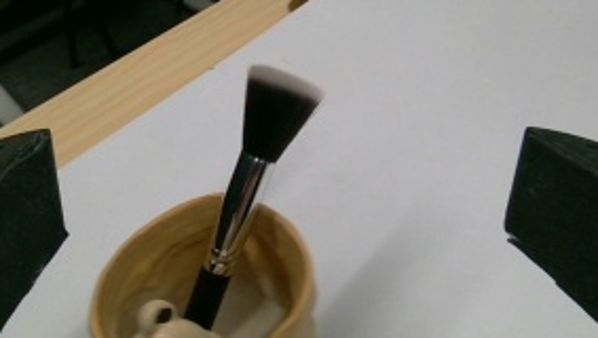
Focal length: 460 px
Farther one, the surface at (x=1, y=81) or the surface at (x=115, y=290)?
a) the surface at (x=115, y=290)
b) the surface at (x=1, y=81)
b
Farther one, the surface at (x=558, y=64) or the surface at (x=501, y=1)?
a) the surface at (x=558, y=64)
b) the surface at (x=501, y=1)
b
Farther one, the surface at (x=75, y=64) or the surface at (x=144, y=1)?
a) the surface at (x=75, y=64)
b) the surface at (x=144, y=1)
b
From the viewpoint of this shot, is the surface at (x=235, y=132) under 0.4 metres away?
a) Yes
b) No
a
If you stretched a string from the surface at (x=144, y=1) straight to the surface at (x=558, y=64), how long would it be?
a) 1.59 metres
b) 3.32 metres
a
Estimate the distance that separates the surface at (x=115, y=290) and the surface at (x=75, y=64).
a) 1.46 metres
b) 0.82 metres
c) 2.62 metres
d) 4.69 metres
a
